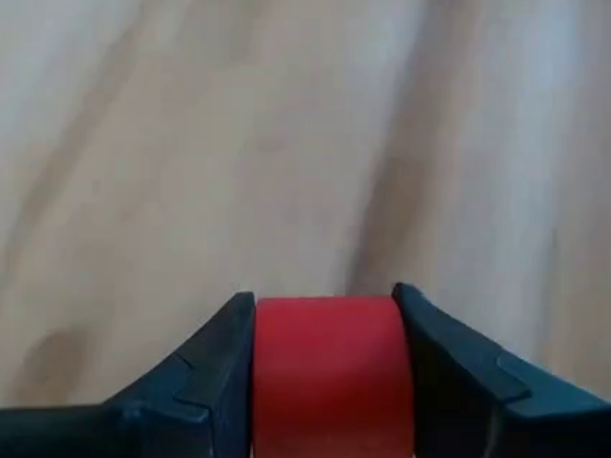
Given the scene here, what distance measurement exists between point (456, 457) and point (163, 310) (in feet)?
0.229

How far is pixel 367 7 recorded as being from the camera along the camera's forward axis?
0.452ft

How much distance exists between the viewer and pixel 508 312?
10.1 centimetres

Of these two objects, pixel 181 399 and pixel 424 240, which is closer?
pixel 181 399

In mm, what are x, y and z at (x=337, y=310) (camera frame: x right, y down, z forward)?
(6, 16, 94)

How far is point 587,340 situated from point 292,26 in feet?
0.362

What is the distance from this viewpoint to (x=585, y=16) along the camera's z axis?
0.129m

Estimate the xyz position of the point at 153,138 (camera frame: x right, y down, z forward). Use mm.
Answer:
(-42, -25, 128)

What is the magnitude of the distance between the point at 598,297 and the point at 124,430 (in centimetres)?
9.9

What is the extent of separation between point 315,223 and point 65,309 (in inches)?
2.55

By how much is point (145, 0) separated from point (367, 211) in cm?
10.4

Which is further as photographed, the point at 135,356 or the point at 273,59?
the point at 273,59

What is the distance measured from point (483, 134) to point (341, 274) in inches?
1.99

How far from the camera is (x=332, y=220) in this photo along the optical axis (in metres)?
0.113

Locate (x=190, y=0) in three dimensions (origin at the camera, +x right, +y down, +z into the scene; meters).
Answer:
(-0.037, -0.073, 0.148)

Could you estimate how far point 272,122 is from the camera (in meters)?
0.126

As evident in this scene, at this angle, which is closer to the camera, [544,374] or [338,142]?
[544,374]

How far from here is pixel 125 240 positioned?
117 millimetres

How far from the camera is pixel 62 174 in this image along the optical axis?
4.99 inches

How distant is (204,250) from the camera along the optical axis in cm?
11.4

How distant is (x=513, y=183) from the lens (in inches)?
4.43

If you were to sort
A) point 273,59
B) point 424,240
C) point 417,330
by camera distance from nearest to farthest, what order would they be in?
point 417,330
point 424,240
point 273,59

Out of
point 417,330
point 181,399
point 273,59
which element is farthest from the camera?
point 273,59
